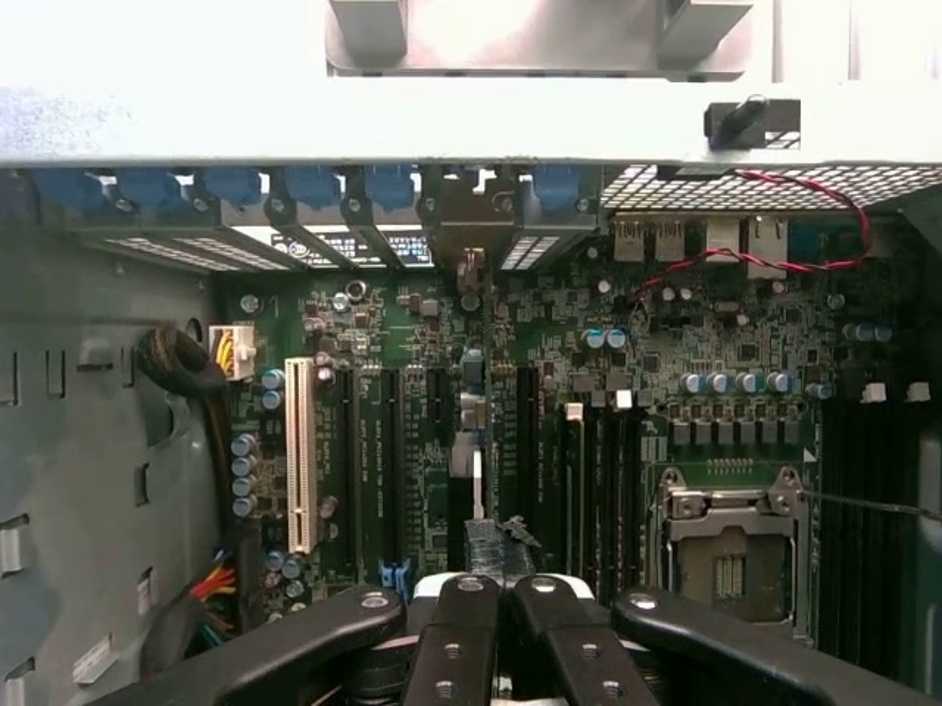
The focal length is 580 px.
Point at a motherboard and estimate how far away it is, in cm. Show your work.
Position in the image: (599, 405)
Edges: (233, 423), (820, 431)
Span in pixels = √((820 − 233)² + (431 − 423)²) = 587 px
Physical span ≈ 27.3 cm
Depth = focal length × physical span ÷ span in pixels = 580 × 27.3 ÷ 587 = 27.0 cm
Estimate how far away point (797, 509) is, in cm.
26.9
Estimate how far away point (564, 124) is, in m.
0.114
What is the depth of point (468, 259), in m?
0.197
